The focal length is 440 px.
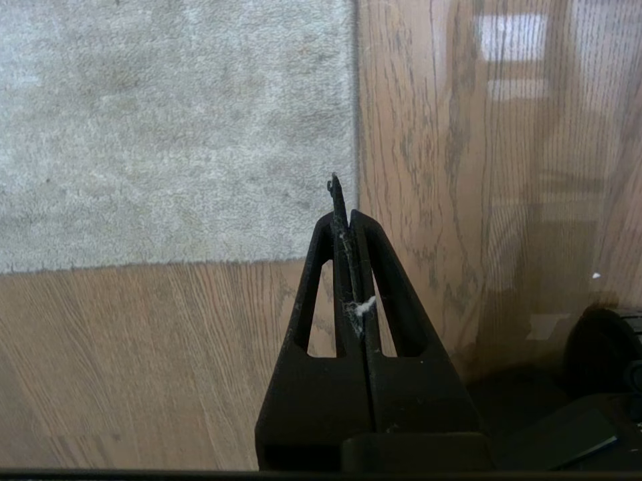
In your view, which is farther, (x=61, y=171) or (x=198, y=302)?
(x=198, y=302)

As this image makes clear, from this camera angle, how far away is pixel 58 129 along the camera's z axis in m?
0.438

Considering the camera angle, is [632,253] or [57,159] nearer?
[57,159]

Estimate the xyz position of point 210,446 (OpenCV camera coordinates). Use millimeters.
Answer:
(-166, 310, 631)

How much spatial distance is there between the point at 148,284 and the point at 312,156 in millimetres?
260

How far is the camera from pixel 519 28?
406 mm

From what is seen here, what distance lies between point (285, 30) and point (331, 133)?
10.4 cm

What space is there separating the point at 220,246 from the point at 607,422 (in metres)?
0.389

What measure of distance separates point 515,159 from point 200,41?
337 mm

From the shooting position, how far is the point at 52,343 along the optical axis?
563 millimetres

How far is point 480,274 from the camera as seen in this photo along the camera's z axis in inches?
20.14

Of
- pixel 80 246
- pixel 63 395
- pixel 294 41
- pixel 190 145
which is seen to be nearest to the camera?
pixel 294 41

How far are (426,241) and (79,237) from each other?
1.308ft

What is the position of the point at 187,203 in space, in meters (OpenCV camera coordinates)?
(-0.145, -0.040, 0.464)

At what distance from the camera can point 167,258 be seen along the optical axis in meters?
0.491

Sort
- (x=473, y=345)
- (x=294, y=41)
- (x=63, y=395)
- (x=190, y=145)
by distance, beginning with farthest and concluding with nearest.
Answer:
(x=63, y=395)
(x=473, y=345)
(x=190, y=145)
(x=294, y=41)

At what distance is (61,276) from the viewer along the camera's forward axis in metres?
0.520

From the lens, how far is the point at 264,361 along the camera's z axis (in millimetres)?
567

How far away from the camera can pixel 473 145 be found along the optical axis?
1.478 ft

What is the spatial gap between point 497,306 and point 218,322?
0.347m

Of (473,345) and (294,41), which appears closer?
(294,41)

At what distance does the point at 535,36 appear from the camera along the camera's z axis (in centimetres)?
40.8

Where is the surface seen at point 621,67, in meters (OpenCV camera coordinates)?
(0.288, -0.166, 0.419)
